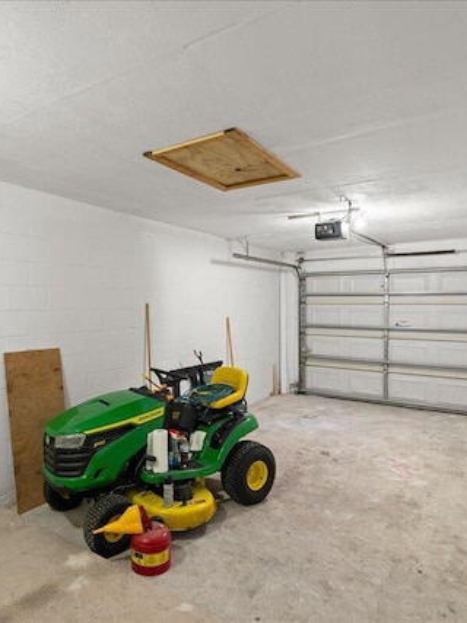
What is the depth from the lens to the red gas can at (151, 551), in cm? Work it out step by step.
Edges: (152, 521), (152, 576)
Actual size across the line of sight ≈ 30.1 cm
Size in the image = 576 - 521 = 55 px
Focal length ≈ 440 px
Depth = focal length × actual size / size in the image = 440 × 30.1 / 55 = 240.8 cm
